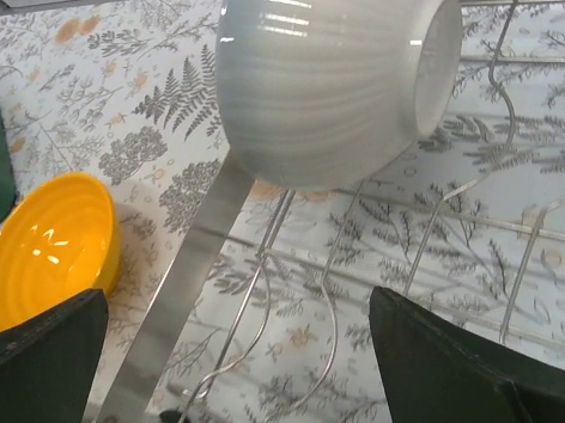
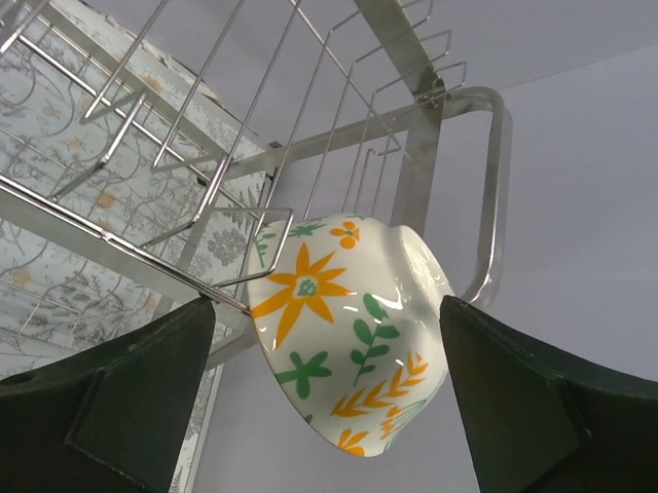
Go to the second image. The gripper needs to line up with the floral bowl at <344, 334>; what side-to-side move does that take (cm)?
Right by 0.7 cm.
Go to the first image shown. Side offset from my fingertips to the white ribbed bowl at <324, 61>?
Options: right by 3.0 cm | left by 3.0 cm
right by 3.0 cm
